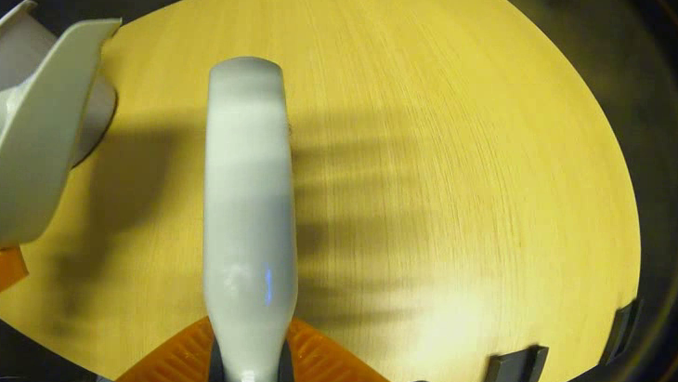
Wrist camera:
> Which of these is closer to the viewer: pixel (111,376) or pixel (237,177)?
Pixel (237,177).
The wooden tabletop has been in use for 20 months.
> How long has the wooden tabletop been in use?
It has been in use for 20 months.
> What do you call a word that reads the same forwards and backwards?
A palindrome
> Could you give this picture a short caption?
Pale handle above a wooden tabletop
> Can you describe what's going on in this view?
A long, smooth, whitish handle-like object sits between orange ribbed gripper fingers above a yellowish wooden surface with a curved edge. More pale objects are partly visible at the left, and soft shadows fall across the wood.
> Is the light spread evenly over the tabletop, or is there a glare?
There's a bright glare near the bottom
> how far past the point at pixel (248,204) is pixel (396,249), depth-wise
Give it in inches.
6 inches.
